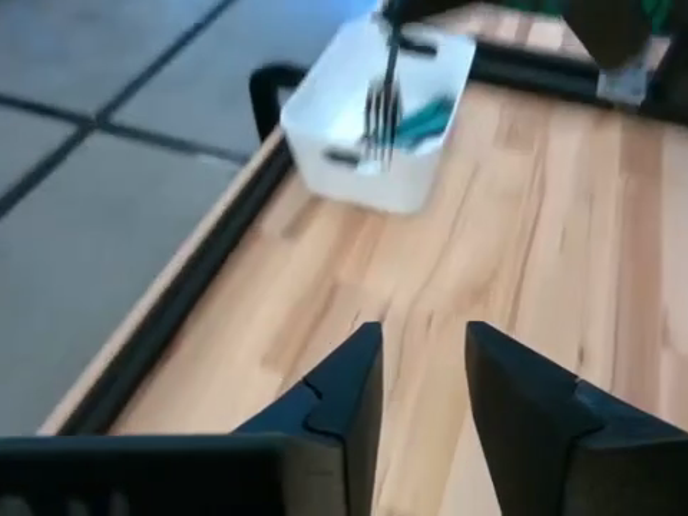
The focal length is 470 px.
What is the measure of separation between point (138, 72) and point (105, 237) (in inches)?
38.50

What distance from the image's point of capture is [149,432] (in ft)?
1.07

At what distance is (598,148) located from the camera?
0.48m

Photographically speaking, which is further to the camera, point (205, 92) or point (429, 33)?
point (205, 92)

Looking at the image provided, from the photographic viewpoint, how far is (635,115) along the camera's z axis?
503 mm

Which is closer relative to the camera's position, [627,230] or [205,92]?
[627,230]

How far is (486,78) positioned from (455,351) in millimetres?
360

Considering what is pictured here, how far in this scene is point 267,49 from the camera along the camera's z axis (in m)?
2.21

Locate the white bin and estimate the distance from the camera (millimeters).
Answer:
(407, 184), 399 millimeters

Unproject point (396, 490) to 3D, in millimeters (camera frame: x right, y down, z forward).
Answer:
(34, 150, 294)

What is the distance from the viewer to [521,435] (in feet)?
0.23

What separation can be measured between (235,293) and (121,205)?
142.4 centimetres

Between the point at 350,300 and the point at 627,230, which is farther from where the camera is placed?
the point at 627,230

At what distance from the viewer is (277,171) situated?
46.2cm

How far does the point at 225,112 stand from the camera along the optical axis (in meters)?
1.92

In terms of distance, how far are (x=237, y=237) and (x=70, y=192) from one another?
5.059 ft

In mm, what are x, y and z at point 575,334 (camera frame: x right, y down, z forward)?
(182, 60, 350)

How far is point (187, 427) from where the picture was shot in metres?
0.33
